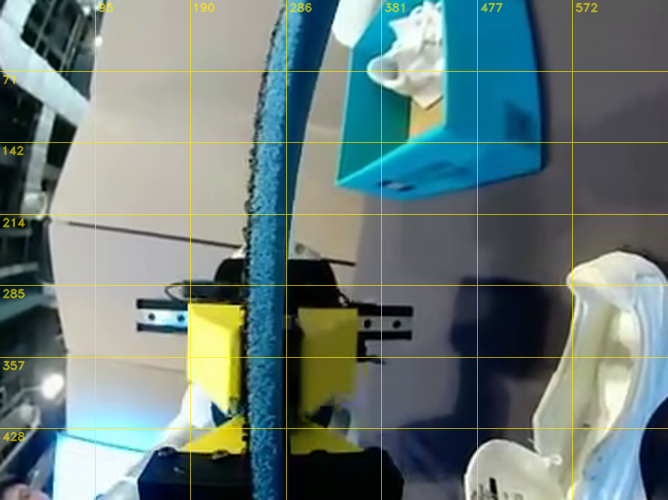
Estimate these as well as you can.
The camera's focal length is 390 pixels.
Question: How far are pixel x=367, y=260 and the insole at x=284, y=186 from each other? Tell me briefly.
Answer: Roughly 0.82 meters.

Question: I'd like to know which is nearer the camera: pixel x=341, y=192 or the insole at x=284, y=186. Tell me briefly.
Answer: The closer one is the insole at x=284, y=186.

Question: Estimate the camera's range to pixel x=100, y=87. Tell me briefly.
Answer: 1.52 meters from the camera.

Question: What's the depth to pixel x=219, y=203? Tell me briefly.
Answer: It's roughly 1.63 meters from the lens.

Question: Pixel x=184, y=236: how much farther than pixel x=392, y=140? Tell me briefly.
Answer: Estimated 0.83 meters.

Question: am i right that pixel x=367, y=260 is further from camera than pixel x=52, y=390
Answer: no

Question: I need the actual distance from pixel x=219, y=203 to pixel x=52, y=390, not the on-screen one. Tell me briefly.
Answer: That's roughly 6.16 meters.

